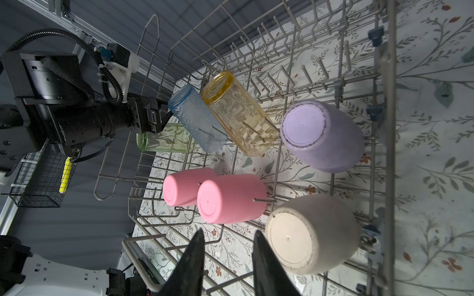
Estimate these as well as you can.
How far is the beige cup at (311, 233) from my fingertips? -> 8.7cm
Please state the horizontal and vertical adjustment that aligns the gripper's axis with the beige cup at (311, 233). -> right 6.9cm, down 3.9cm
